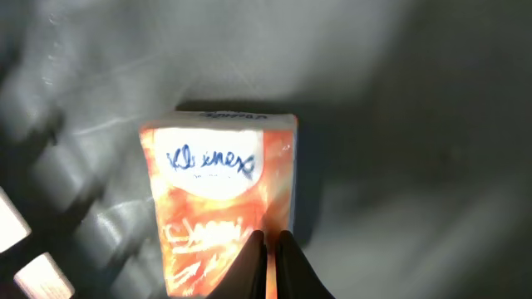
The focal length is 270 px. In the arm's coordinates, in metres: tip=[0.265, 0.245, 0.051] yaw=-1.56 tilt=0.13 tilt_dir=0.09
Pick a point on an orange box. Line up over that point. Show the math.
Orange box: pixel (220, 154)
Where the gripper would land: (265, 245)
Error right in the picture ≈ -0.014 m
Error up in the picture ≈ 0.034 m
Picture right, in the arm's axes = (cos(yaw), sin(yaw)) = (cos(-1.56), sin(-1.56)) = (0.011, -1.000)
Picture up, in the arm's axes = (-sin(yaw), cos(yaw)) = (1.000, 0.011)
Move = error right × picture right + error up × picture up = -0.014 × (0.011, -1.000) + 0.034 × (1.000, 0.011) = (0.034, 0.014) m
Goal = tip + move = (0.265, 0.245) + (0.034, 0.014) = (0.299, 0.259) m
Distance to move = √(0.034² + 0.014²) = 0.037 m
Lined up before moving (within 0.02 m)? 0.037 ≥ 0.02, so no
